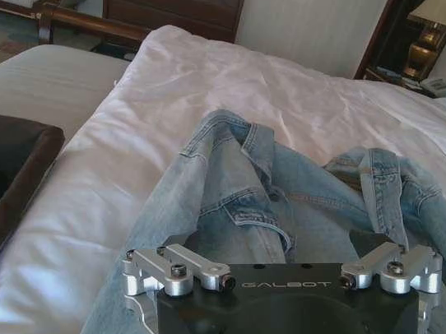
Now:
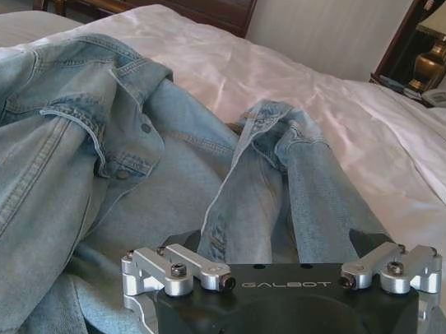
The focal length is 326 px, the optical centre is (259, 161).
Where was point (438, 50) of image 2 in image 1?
[430, 38]
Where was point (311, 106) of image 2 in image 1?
[354, 123]
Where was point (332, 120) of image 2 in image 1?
[378, 137]
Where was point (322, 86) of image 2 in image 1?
[343, 93]
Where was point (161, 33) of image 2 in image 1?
[193, 63]
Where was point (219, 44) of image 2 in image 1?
[244, 64]
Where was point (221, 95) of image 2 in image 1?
[289, 133]
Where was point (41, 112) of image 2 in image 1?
[241, 225]
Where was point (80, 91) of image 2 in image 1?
[244, 187]
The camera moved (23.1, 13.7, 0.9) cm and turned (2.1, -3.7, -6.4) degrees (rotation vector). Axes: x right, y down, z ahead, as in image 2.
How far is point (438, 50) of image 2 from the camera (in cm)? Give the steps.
Match in image 1: (430, 38)
Lens distortion: small
Without the rotation = (430, 38) rotated by (-2.1, 3.7, 6.4) degrees = (468, 68)
Parallax in x = 468 − 438 = 30 px
Pixels from centre = 468 − 259 = 209 px
Depth = (focal length × move right − pixels from centre × move ahead) / parallax = (326 × 23.1 − 209 × 0.9) / 30 = (7530.6 − 188.1) / 30 = 7342.5 / 30 = 244.8 cm
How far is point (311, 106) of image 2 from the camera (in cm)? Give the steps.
Match in image 1: (354, 123)
Lens distortion: small
Without the rotation = (354, 123) rotated by (-2.1, 3.7, 6.4) degrees = (380, 147)
Parallax in x = 380 − 311 = 69 px
Pixels from centre = 380 − 259 = 121 px
Depth = (focal length × move right − pixels from centre × move ahead) / parallax = (326 × 23.1 − 121 × 0.9) / 69 = (7530.6 − 108.9) / 69 = 7421.7 / 69 = 107.6 cm
